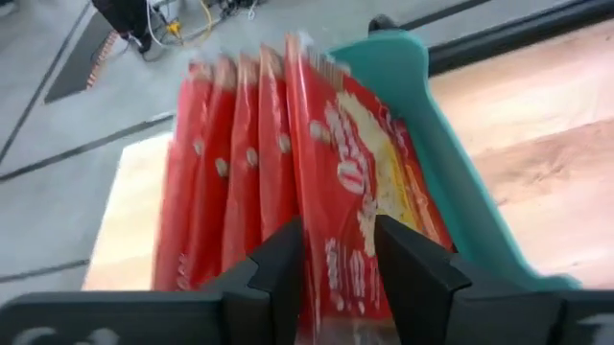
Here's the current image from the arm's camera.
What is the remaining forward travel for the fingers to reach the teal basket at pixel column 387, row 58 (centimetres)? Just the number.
13.6

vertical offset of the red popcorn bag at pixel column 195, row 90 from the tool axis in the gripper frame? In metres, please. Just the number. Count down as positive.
-0.042

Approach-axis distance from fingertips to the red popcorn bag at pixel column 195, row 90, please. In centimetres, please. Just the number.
6.1

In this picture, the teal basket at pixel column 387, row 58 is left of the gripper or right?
right

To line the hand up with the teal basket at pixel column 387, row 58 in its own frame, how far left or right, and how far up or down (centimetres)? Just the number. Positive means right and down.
4.4, -5.8

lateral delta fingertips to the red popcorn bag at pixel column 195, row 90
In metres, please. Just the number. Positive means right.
-0.067

